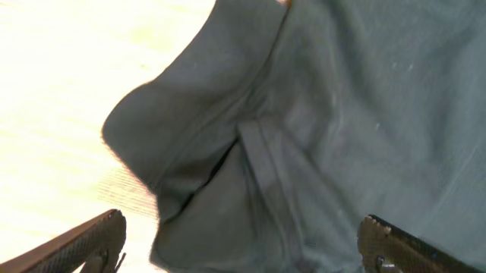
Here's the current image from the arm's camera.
[request] In which direction and by how much should the end effector translate sideways to align with the fabric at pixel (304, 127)? Answer in mm. Return JSON. Positive means right.
[reply] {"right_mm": 51}
[request] What's the approach-axis offset to the fabric from the fingertips? Answer in mm. Return JSON.
[reply] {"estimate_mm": 118}
